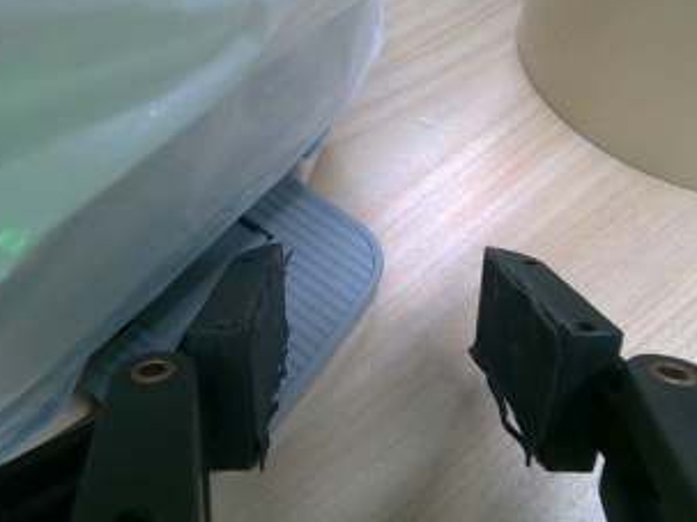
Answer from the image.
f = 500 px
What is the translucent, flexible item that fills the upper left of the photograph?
A plastic bag
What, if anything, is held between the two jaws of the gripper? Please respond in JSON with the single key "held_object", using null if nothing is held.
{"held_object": null}
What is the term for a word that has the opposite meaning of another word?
An antonym
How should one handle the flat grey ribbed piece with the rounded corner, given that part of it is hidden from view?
Uncover it fully and check whether it is attached to anything before attempting to move it.
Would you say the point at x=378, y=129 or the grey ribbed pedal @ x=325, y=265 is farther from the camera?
The point at x=378, y=129.
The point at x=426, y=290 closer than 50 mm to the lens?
No.
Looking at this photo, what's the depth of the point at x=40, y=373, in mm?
Approx. 85 mm.
